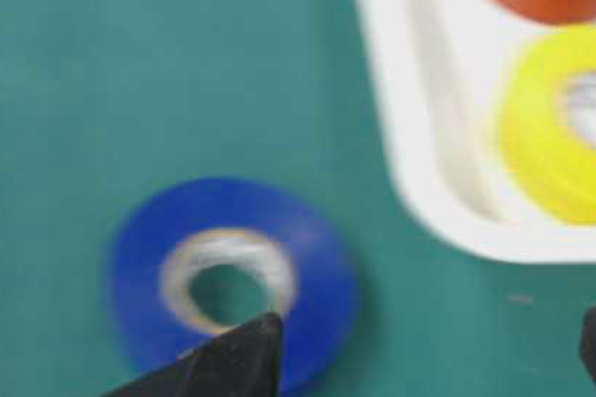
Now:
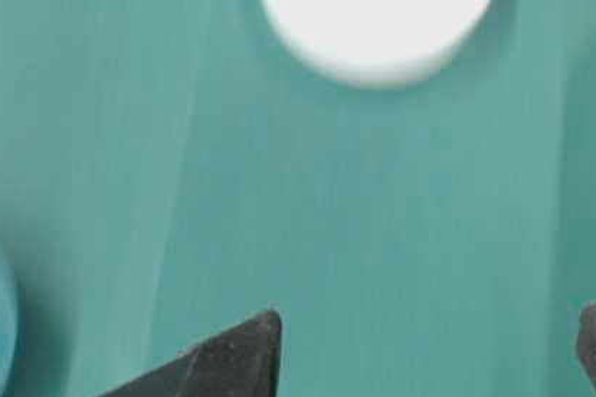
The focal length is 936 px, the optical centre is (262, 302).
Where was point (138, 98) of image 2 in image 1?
out of view
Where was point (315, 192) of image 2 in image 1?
out of view
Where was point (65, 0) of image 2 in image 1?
out of view
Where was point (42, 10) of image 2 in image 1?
out of view
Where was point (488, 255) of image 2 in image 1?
out of view
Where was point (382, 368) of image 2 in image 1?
out of view
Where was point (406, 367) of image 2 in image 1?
out of view
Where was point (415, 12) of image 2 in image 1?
out of view
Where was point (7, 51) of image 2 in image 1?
out of view
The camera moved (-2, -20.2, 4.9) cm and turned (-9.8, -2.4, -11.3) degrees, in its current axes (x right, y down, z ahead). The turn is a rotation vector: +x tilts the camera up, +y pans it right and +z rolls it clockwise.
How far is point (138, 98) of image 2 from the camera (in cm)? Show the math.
Same point in image 1: out of view, so can't triangulate
Depth ≈ 29.8 cm
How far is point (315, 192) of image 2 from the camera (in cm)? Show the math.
Same point in image 1: out of view, so can't triangulate
Depth ≈ 29.6 cm
